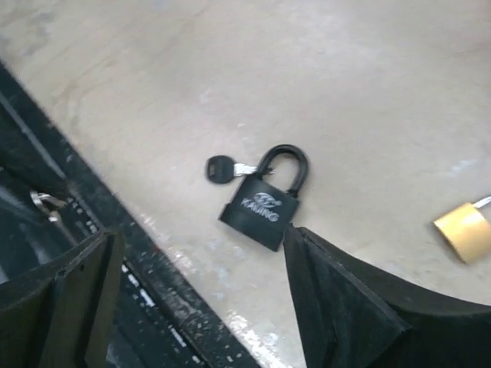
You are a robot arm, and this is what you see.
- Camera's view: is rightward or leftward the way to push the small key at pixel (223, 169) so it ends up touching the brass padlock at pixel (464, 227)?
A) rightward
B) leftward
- A
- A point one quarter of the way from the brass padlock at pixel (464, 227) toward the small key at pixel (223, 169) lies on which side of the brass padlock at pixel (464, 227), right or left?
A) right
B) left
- B
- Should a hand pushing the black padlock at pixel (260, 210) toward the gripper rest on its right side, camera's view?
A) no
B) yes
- B
